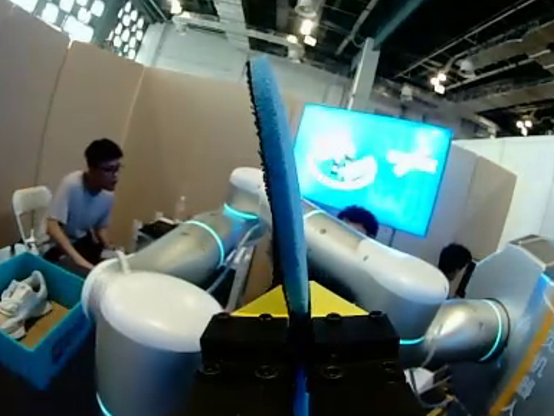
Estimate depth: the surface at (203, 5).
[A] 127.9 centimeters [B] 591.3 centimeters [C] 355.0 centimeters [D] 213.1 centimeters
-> B
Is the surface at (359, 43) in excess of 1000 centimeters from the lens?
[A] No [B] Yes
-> A
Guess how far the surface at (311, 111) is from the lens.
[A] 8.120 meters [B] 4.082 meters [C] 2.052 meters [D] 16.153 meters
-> C
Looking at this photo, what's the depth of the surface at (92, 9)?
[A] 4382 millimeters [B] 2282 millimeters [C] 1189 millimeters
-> A
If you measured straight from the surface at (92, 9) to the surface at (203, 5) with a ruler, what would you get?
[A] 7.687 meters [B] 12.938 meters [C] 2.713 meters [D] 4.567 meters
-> C
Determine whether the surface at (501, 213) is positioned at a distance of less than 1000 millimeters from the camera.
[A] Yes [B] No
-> B
